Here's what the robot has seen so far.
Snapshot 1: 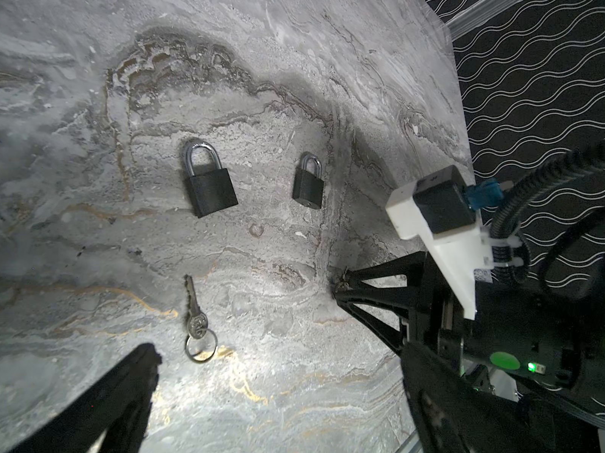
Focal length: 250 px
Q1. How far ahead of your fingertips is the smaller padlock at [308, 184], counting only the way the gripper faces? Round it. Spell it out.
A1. Seventeen centimetres

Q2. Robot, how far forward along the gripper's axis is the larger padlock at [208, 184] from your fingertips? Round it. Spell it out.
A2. Eleven centimetres

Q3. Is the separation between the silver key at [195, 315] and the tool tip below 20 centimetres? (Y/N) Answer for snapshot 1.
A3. Y

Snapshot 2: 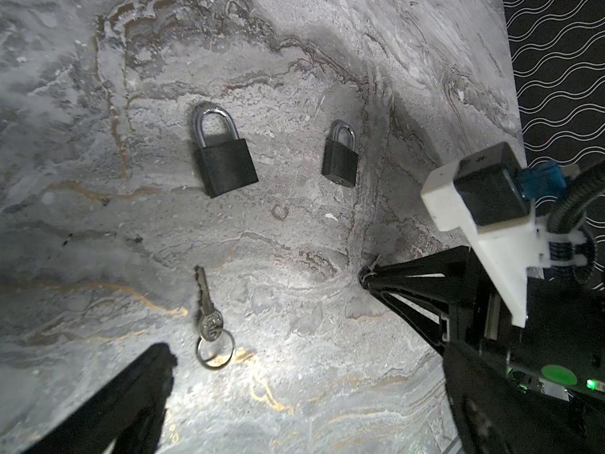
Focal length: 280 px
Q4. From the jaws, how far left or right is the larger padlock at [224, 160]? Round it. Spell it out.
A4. Five centimetres left

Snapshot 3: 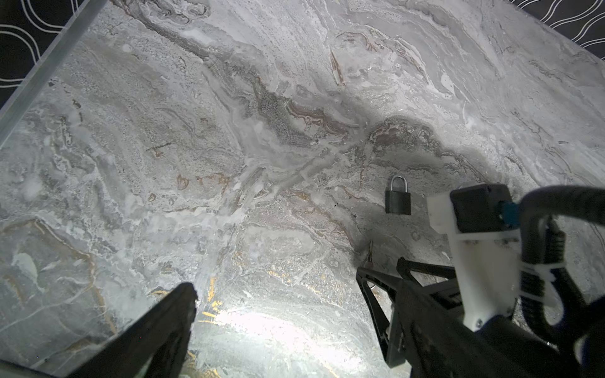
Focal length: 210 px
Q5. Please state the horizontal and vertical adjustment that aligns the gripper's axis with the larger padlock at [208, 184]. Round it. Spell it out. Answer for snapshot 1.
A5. Five centimetres left / two centimetres up

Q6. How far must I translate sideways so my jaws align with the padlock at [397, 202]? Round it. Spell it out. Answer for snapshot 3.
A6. Thirteen centimetres right

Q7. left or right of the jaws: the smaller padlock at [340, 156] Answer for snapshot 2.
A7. Right

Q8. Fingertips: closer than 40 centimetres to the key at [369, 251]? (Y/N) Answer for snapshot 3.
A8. Y

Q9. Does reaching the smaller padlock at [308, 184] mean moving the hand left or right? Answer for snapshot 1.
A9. Right

